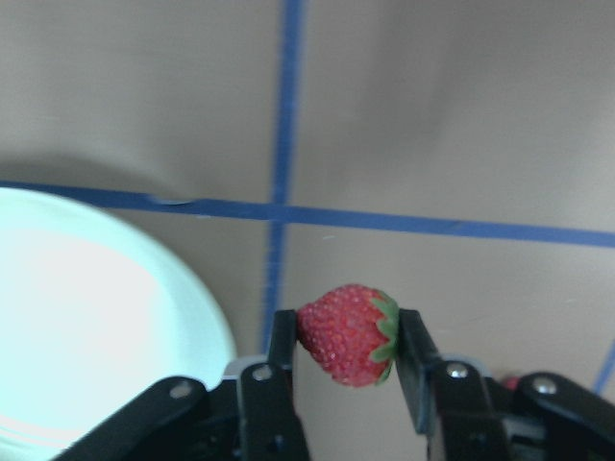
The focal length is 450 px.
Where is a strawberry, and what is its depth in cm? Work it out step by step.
Position in the image: (347, 328)
Edge pixels: (347, 284), (347, 384)
Span in pixels = 384 - 284 = 100 px
True span: about 3.2 cm
Depth = focal length * true span / span in pixels = 450 * 3.2 / 100 = 14.4 cm
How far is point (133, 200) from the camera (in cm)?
22.3
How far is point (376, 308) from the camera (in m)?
0.141
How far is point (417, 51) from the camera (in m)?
0.210
